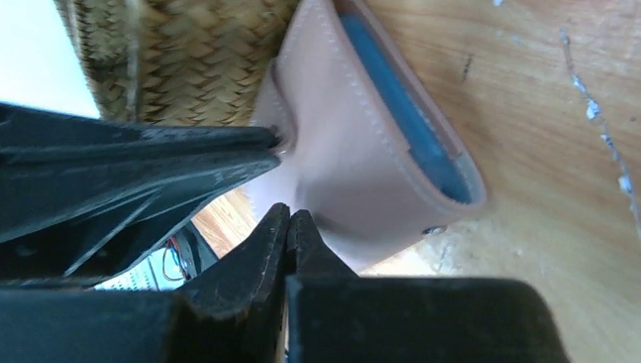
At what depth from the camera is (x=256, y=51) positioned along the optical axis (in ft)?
0.476

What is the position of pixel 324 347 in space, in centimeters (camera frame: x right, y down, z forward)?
(0.0, 1.2, 3.2)

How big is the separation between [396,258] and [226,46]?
9.6 cm

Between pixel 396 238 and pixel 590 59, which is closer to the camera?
pixel 590 59

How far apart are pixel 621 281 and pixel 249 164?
0.333 feet

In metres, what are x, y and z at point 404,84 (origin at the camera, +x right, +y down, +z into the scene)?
(0.023, -0.027, 0.117)

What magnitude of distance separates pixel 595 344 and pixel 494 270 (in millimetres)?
28

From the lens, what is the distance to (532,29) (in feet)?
0.291

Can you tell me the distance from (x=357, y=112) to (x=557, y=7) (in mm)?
52

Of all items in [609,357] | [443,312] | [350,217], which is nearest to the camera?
[443,312]

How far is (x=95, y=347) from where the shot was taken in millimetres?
31

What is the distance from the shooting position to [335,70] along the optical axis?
4.77 inches

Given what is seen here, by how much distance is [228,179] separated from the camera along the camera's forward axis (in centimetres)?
14.2

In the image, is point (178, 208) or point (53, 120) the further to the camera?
point (178, 208)

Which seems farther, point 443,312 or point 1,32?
point 1,32

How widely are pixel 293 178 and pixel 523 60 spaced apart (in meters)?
0.086

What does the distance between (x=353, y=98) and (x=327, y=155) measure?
0.076ft

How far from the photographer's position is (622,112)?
8.1cm

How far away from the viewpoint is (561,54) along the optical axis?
0.282ft

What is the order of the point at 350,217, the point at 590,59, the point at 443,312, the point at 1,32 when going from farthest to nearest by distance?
1. the point at 1,32
2. the point at 350,217
3. the point at 590,59
4. the point at 443,312

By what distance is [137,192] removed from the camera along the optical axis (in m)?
0.129

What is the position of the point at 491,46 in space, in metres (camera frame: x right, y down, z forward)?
(0.040, -0.031, 0.098)

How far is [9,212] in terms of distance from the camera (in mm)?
103
